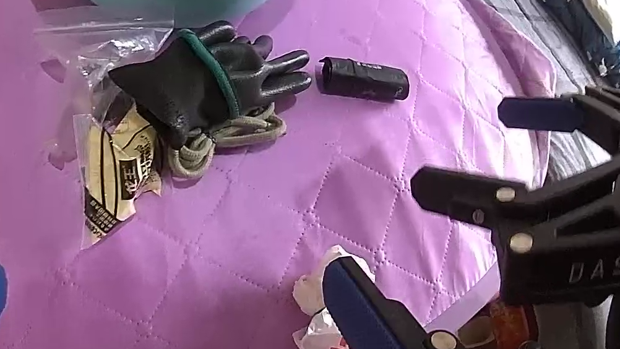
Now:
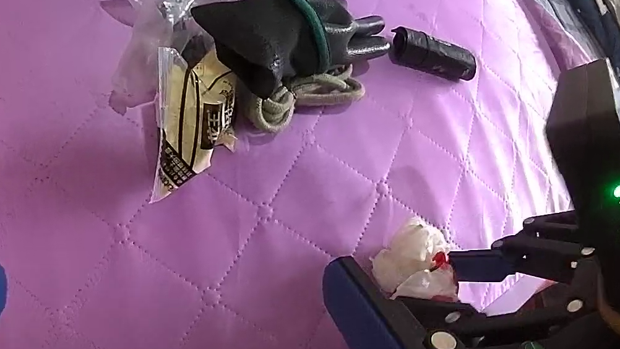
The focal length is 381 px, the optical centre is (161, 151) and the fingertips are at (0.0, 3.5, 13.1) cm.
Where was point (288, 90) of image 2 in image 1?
[207, 136]
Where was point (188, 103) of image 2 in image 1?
[106, 161]
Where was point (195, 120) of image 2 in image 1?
[113, 175]
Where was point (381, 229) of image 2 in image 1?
[309, 256]
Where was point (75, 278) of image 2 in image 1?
[24, 318]
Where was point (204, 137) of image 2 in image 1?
[123, 189]
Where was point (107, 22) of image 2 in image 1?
[47, 83]
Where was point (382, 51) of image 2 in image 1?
[304, 85]
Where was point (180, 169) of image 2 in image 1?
[105, 218]
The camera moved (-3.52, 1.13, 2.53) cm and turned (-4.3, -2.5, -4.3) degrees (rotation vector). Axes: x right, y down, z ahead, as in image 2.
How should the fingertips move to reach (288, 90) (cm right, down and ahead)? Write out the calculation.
In image 1: (207, 136)
Lens distortion: too large to triangulate
Depth by eye ≈ 21.9 cm
Right of the camera ≈ 7.7 cm
Down from the camera ≈ -3.7 cm
From the fingertips = (right, down, depth) - fingertips = (7.7, -3.7, 21.9) - (0.0, 3.5, 13.1) = (7.7, -7.2, 8.8) cm
Would the fingertips close on that exact spot? no
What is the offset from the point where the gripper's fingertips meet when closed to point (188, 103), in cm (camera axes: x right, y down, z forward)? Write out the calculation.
In image 1: (106, 161)
Lens distortion: small
Without the rotation = (106, 161) rotated by (4.3, 2.5, 4.3) degrees = (123, 129)
Disparity in x = 123 - 188 = -65 px
Pixels from centre = 123 - 161 = -38 px
Depth = (focal length * move right - pixels from centre * move ahead) / disparity = (381 * (-3.52) - (-38) * 2.53) / (-65) = (-1341.12 - (-96.14)) / (-65) = -1244.98 / (-65) = 19.2 cm
Right of the camera = (x - centre x) * depth / focal length = (188 - 161) * 19.2 / 381 = 1.4 cm
Down from the camera = (y - centre y) * depth / focal length = (103 - 151) * 19.2 / 381 = -2.4 cm
From the fingertips = (right, down, depth) - fingertips = (1.4, -2.4, 19.2) - (0.0, 3.5, 13.1) = (1.4, -5.9, 6.1) cm
Would the fingertips close on that exact spot? no
